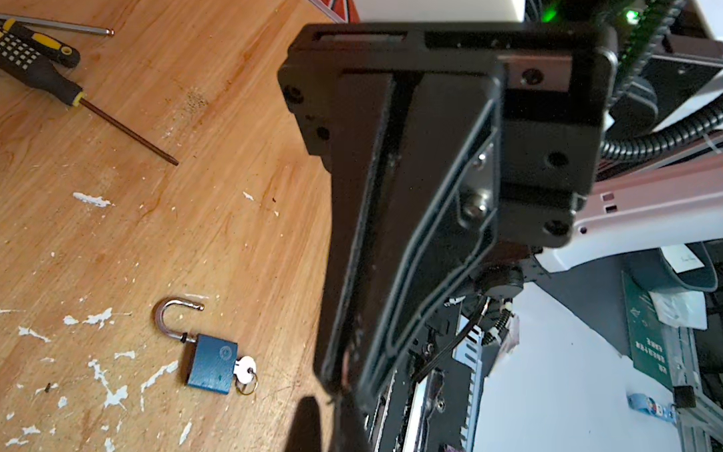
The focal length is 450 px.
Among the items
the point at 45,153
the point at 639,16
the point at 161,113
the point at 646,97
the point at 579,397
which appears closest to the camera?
the point at 639,16

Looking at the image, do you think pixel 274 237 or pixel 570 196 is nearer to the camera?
pixel 570 196

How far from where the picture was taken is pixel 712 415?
77.1 centimetres

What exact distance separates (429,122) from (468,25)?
38mm

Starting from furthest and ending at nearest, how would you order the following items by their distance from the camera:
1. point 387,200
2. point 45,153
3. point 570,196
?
point 45,153 > point 570,196 > point 387,200

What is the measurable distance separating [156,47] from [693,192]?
49.2 centimetres

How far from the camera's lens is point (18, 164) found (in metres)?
0.335

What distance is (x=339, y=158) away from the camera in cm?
12.4

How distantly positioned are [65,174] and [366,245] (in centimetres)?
34.6

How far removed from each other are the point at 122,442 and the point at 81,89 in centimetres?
26.7

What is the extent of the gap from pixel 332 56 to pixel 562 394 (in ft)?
1.952

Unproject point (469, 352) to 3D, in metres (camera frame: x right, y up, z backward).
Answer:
(0.119, -0.128, -0.545)

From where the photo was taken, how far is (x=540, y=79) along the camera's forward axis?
13.1cm

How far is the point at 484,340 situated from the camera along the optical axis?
56.2 centimetres

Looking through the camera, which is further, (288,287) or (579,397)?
(579,397)

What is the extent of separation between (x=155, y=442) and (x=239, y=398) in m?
0.069

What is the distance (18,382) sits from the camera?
305 mm

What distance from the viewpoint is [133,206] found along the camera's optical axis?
0.378 m

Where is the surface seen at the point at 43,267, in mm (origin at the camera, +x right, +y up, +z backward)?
(-243, -28, -329)

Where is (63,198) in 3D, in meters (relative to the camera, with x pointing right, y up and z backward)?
(-0.244, 0.021, -0.348)

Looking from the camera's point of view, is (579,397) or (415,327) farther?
(579,397)

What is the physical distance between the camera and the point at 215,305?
39.7 cm

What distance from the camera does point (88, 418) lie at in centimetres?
32.4
